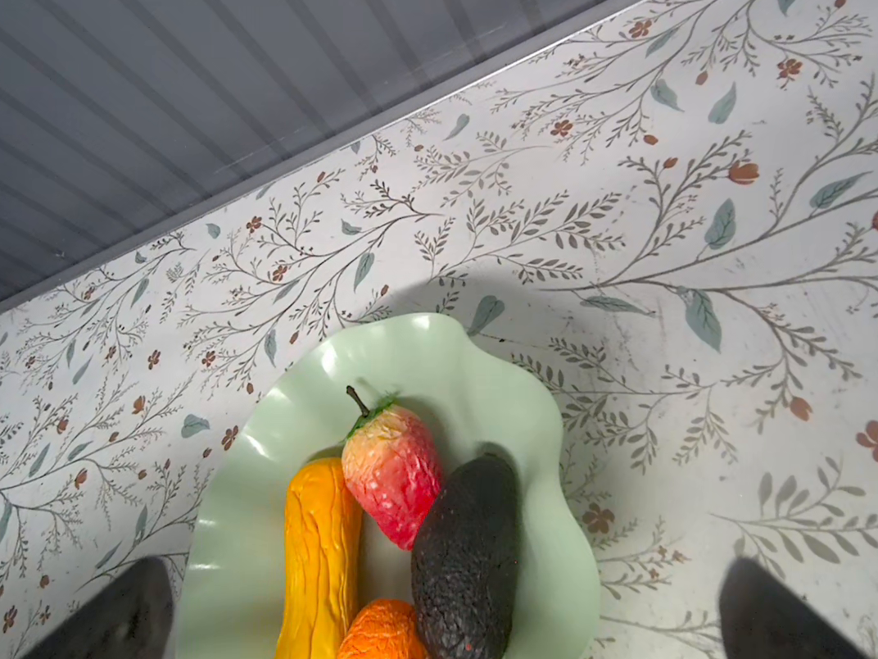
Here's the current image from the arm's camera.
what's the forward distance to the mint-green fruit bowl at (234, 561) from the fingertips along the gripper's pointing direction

15.4cm

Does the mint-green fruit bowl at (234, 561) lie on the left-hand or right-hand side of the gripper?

left

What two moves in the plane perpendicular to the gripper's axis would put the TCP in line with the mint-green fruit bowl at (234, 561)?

left by 12.0cm; down by 19.3cm

